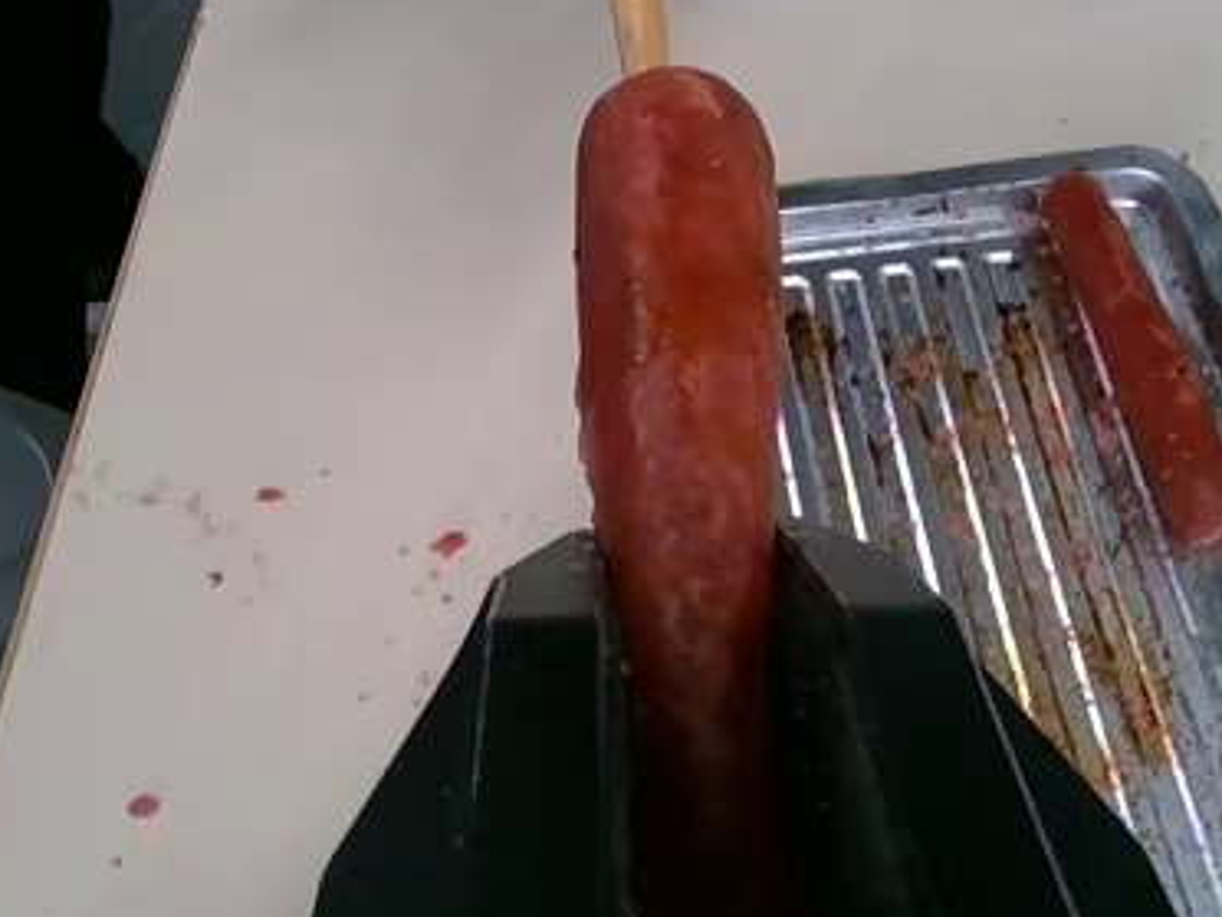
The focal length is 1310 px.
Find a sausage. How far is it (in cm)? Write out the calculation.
Position in the image: (1161, 396)
Edges: (1109, 373), (1185, 342)
Size in the image = √((1185 - 1109)² + (373 - 342)²) = 82 px
Physical size ≈ 1.6 cm
Depth = focal length · physical size / size in the image = 1310 · 1.6 / 82 = 25.6 cm
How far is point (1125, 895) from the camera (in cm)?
6.1
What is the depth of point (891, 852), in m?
0.062
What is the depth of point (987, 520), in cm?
26.1
